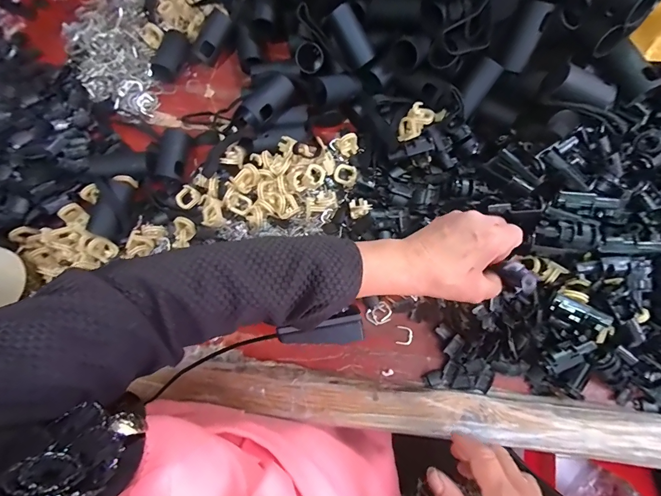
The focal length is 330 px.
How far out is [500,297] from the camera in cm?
33.7

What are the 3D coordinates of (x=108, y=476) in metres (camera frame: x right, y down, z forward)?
(-0.089, 0.092, 0.135)

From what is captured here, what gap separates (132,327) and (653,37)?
533 millimetres

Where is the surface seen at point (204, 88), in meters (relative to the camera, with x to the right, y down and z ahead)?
(-0.163, -0.207, 0.429)

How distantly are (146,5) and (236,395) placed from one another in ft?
1.608

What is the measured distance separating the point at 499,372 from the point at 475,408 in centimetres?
4.8

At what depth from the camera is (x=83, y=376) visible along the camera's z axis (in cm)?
16.6

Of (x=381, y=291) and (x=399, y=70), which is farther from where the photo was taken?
(x=399, y=70)

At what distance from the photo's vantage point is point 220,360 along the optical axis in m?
0.339

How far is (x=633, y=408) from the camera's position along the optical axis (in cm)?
33.4

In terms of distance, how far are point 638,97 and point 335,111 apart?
0.315 meters

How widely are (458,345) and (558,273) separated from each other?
0.125 meters

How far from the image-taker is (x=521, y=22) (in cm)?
32.6

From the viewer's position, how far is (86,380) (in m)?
0.167

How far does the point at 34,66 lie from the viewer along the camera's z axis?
42.8 cm

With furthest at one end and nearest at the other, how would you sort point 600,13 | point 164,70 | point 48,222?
point 164,70 → point 48,222 → point 600,13

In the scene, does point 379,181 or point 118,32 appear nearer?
point 379,181

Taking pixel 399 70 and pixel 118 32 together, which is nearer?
pixel 399 70

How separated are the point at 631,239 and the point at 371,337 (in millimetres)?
269

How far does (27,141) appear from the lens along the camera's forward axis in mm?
375

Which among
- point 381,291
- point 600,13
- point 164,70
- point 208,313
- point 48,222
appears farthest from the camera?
point 164,70

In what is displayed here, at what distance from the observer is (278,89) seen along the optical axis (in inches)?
14.35

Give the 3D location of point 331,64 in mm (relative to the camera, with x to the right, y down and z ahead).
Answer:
(2, -215, 387)
